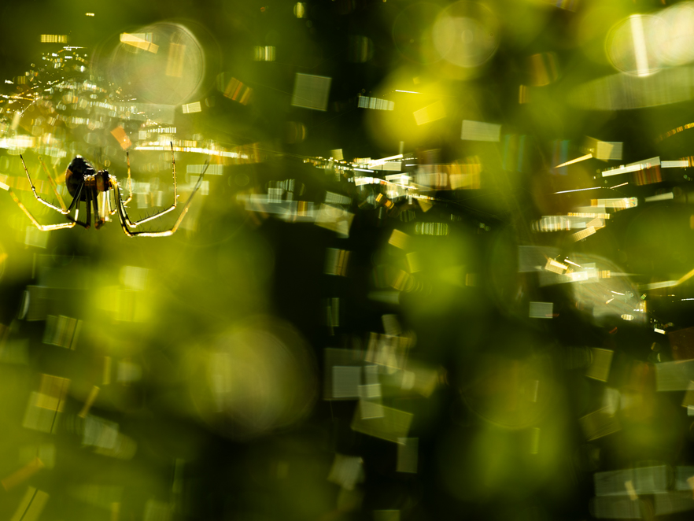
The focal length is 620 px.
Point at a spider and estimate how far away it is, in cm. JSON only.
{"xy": [92, 193], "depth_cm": 6.6}
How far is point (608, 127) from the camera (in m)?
0.05
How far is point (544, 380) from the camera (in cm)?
5.7
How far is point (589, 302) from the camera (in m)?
0.06
